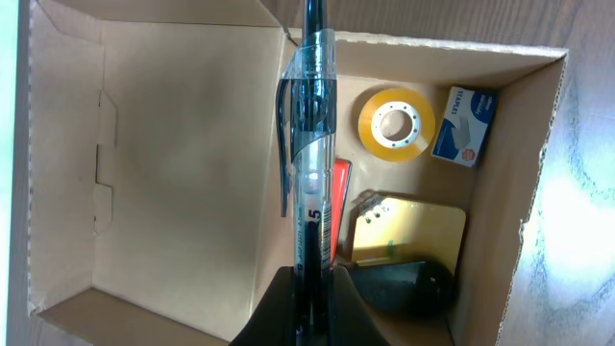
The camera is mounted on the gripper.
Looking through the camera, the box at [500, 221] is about 17.7 cm away.
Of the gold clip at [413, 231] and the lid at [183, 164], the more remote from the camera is the gold clip.
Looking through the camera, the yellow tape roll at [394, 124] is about 23.7 cm away.
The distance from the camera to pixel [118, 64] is 20.4 cm.
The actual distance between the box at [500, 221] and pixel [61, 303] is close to 29.1 cm.
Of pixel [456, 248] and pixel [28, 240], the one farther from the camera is pixel [456, 248].
